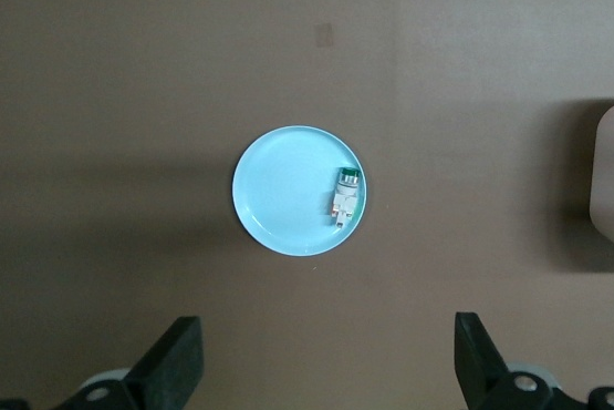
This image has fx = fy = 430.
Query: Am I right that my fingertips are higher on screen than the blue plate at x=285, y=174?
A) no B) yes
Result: A
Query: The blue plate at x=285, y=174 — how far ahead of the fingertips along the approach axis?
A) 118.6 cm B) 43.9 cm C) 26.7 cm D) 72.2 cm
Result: B
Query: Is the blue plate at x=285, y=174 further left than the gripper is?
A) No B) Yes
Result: B
